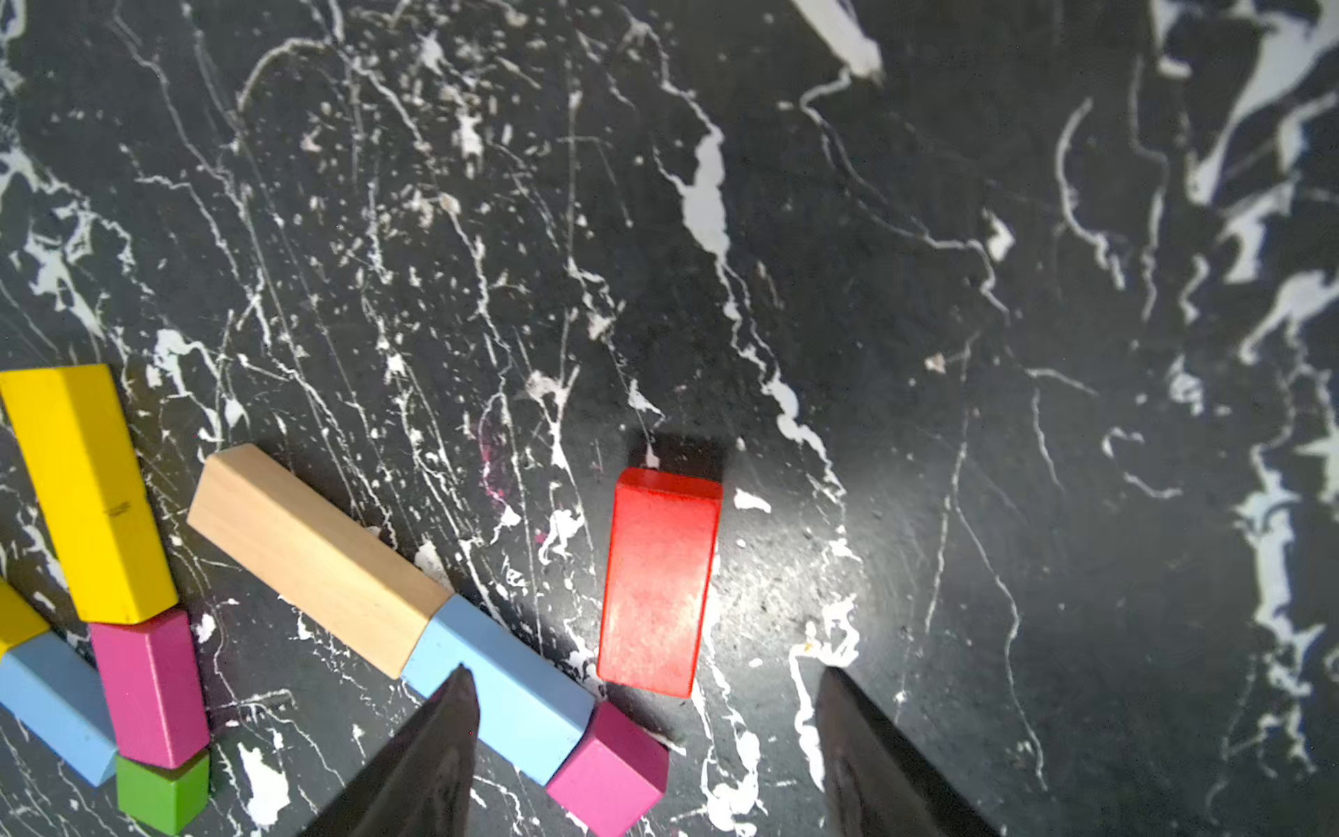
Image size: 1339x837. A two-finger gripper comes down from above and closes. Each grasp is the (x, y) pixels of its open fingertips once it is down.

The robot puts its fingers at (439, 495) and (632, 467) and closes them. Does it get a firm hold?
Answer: No

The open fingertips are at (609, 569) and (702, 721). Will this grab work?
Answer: No

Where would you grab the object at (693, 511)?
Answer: [[582, 552], [747, 582]]

